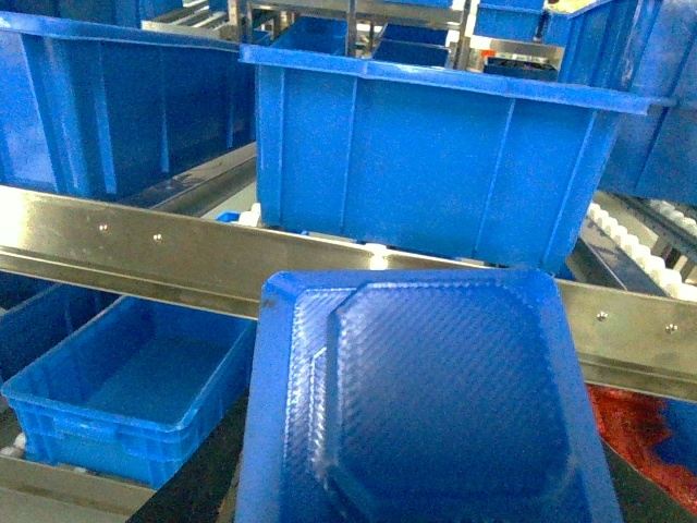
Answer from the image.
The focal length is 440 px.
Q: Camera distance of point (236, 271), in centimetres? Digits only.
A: 40.9
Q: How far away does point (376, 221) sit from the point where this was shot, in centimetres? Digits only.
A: 42.5
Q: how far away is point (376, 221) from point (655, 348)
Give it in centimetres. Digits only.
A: 27.3
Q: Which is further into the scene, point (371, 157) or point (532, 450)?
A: point (371, 157)
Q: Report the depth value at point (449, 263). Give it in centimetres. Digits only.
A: 36.9
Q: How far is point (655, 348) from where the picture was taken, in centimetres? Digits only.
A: 38.4
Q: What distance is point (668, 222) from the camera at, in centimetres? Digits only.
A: 72.2
